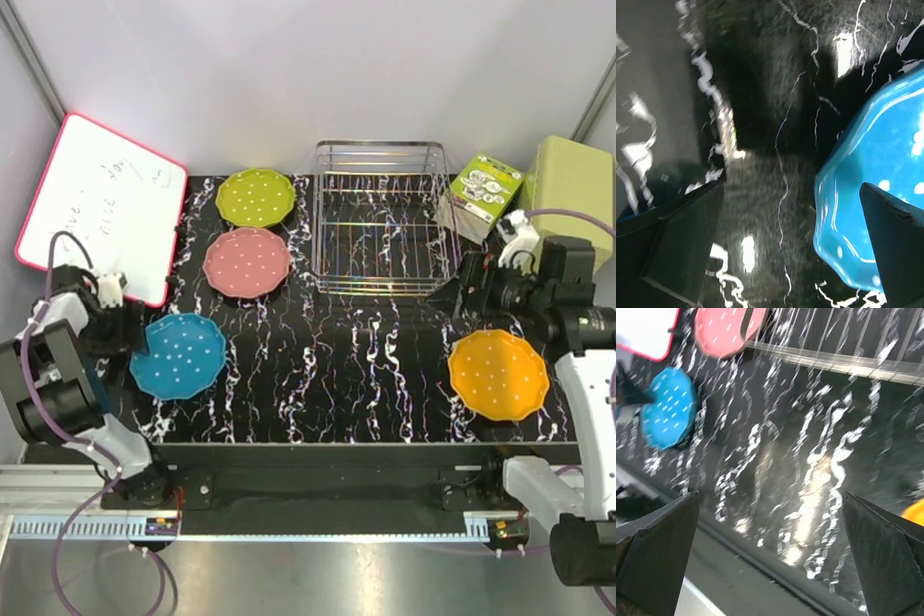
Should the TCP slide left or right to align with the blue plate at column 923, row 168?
right

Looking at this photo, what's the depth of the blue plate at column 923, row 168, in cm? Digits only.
15.6

